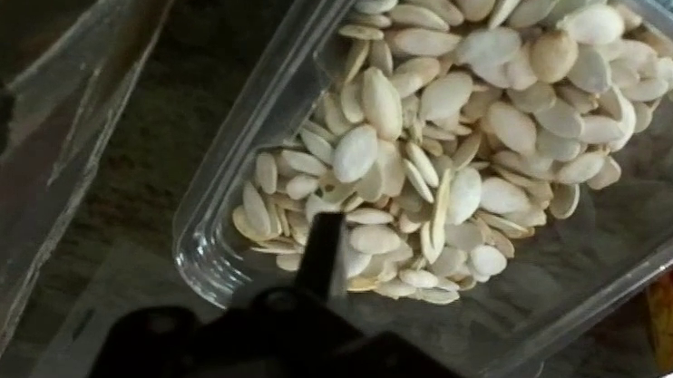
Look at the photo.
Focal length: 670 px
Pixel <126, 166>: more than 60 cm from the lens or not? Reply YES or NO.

NO

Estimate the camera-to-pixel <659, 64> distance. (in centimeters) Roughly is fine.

19 cm

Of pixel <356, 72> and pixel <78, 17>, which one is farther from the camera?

pixel <356, 72>

